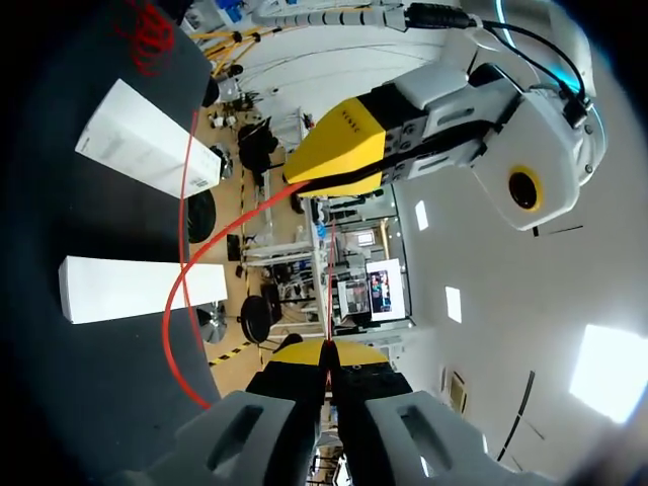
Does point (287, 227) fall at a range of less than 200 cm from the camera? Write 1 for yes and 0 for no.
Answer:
0
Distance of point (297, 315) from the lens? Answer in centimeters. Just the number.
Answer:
320
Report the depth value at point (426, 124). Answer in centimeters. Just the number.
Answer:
7
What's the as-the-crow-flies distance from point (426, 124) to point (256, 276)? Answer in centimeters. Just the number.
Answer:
229
